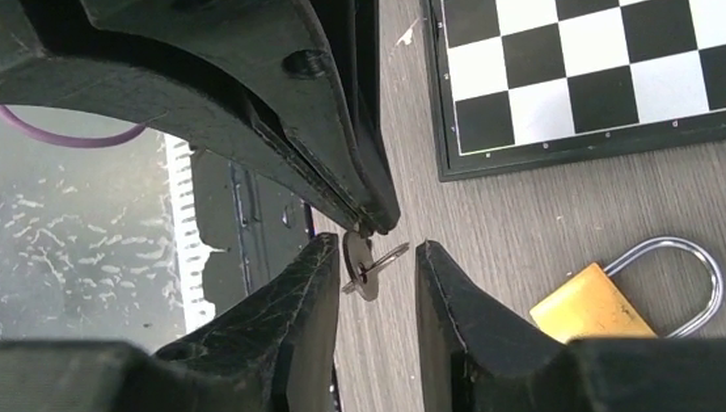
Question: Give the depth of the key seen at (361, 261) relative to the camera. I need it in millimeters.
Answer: 155 millimeters

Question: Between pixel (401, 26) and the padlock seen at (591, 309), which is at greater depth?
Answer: pixel (401, 26)

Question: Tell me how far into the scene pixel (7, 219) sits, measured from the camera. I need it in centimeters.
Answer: 58.2 centimeters

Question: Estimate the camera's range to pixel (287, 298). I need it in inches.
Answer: 4.0 inches

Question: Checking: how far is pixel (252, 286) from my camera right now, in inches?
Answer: 17.5 inches

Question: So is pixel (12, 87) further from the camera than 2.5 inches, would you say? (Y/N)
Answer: Y

